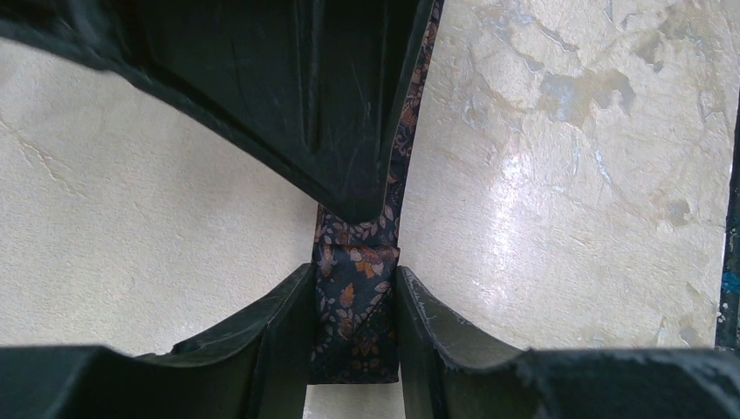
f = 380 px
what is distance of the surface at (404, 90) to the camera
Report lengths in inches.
About 3.7in
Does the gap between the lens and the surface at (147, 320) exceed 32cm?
No
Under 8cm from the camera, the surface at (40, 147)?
No
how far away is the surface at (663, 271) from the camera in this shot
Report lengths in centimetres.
About 17.0cm
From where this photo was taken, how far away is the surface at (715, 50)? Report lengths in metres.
About 0.188m
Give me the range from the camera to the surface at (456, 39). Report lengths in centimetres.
About 18.5cm
